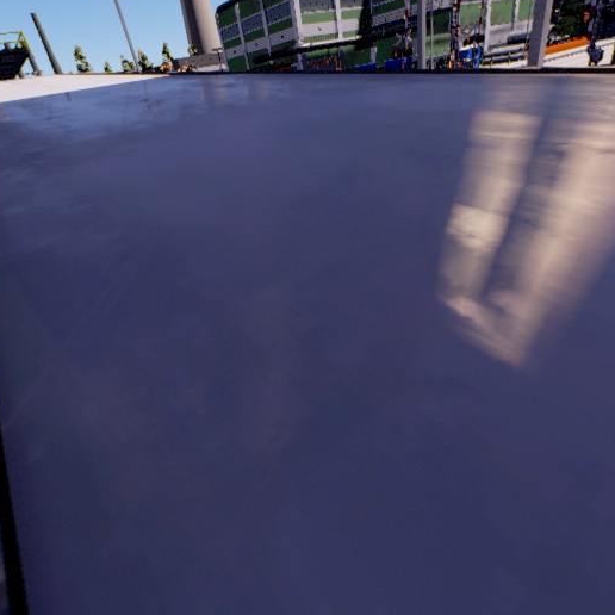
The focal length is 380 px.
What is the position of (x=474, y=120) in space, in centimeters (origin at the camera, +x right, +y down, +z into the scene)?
(58, -64, 136)

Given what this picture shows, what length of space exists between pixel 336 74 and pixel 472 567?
360 centimetres

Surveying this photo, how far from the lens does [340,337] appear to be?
47 centimetres

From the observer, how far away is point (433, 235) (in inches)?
26.6

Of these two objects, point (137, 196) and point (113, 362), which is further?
point (137, 196)

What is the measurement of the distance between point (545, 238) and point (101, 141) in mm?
1865

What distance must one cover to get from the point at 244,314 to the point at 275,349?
0.10m

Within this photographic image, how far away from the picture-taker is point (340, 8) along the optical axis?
63450 mm

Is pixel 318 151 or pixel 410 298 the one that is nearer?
pixel 410 298

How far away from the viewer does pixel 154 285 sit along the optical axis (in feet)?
2.07

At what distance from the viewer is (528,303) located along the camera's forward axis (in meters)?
0.49

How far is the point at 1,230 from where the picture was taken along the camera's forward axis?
926mm

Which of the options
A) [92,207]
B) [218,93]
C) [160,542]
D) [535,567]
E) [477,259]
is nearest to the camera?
[535,567]

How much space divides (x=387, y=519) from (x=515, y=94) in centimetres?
195

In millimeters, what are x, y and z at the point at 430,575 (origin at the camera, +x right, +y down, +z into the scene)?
(85, 185, 252)

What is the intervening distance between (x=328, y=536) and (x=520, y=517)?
0.15 meters

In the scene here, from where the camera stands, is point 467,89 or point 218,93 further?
point 218,93

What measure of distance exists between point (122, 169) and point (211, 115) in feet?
3.21

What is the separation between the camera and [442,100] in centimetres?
175

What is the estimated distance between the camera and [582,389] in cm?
37

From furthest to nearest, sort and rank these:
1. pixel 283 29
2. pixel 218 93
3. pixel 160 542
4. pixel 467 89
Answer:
1. pixel 283 29
2. pixel 218 93
3. pixel 467 89
4. pixel 160 542

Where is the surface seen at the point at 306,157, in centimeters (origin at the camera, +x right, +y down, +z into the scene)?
(0, -45, 119)

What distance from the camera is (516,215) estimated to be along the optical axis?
0.71 metres
